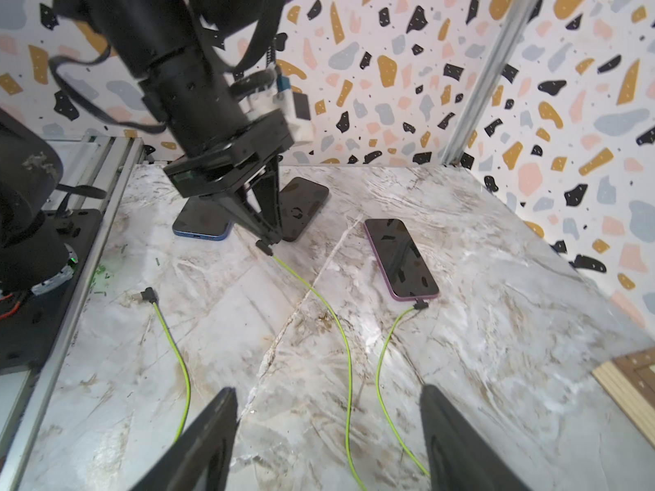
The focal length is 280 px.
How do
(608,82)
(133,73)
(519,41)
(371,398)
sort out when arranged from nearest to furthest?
1. (133,73)
2. (371,398)
3. (608,82)
4. (519,41)

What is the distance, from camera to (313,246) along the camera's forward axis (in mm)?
401

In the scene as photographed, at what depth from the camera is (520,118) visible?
578mm

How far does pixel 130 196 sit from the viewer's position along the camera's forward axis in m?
0.41

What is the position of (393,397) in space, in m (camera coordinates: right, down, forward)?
(0.065, 0.140, 0.272)

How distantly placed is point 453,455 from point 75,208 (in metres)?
0.48

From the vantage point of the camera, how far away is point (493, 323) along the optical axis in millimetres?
359

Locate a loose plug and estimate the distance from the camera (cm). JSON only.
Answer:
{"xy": [149, 294], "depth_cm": 29.7}

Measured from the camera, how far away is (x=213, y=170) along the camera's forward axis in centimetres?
21.3

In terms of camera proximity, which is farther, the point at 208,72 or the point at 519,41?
the point at 519,41

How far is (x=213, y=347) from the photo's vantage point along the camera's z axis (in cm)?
27.6

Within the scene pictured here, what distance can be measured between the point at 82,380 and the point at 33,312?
3.34 inches

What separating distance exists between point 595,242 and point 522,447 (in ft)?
1.31

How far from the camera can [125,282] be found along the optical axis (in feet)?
1.02

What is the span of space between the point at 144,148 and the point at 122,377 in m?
0.43

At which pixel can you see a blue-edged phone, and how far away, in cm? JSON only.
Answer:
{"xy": [201, 221], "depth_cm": 38.5}

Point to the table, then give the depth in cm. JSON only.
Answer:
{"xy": [495, 296], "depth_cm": 39.3}

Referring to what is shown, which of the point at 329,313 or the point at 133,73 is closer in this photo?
the point at 133,73

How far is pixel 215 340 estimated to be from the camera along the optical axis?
282 mm

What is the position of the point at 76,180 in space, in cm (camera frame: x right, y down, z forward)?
(-36.9, -8.9, 40.8)

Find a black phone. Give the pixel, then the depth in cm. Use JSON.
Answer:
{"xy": [303, 204], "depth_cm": 45.3}
